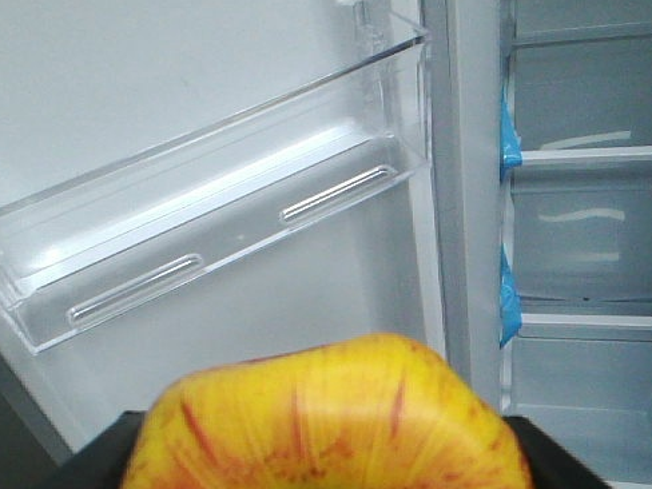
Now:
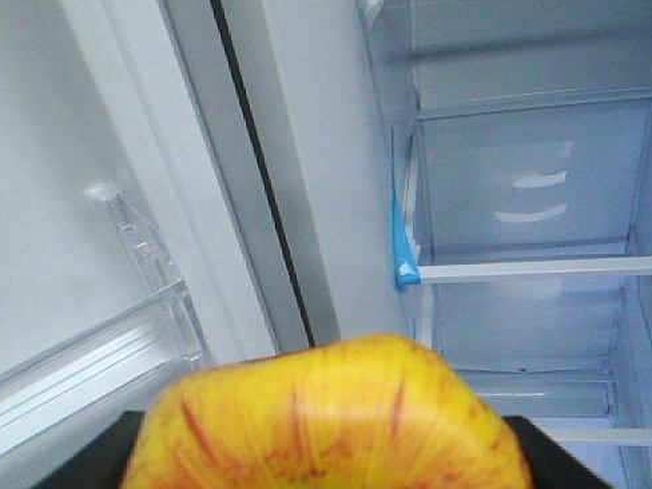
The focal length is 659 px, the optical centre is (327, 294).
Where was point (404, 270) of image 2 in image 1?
[508, 153]
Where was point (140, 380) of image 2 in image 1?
[354, 153]
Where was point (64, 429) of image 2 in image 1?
[305, 179]
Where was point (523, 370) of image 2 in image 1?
[586, 299]
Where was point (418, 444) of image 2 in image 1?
moved
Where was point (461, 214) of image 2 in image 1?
[542, 140]
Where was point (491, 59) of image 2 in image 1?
out of view
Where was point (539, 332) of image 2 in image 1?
[605, 259]
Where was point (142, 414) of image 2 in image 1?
on the gripper
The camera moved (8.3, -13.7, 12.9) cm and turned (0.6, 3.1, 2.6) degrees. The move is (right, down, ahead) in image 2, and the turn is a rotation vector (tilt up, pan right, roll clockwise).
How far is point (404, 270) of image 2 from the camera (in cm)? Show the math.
Same point in image 1: (508, 153)
Lens distortion: small
With the camera's turn undone = (508, 153) rotated by (-0.6, -3.1, -2.6) degrees = (464, 155)
Shift in y = 155 - 270 = -115 px
Pixels from centre = 155 - 294 = -139 px
Depth = (focal length * move down - pixels from centre * move ahead) / shift = (659 * (-13.7) - (-139) * 12.9) / (-115) = (-9028.3 - (-1793.1)) / (-115) = -7235.2 / (-115) = 62.9 cm
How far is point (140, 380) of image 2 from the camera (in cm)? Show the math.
Same point in image 1: (354, 153)
Lens distortion: small
With the camera's turn undone = (354, 153) rotated by (-0.6, -3.1, -2.6) degrees = (312, 160)
Shift in y = 160 - 380 = -220 px
Pixels from centre = 160 - 294 = -134 px
Depth = (focal length * move down - pixels from centre * move ahead) / shift = (659 * (-13.7) - (-134) * 12.9) / (-220) = (-9028.3 - (-1728.6)) / (-220) = -7299.7 / (-220) = 33.2 cm
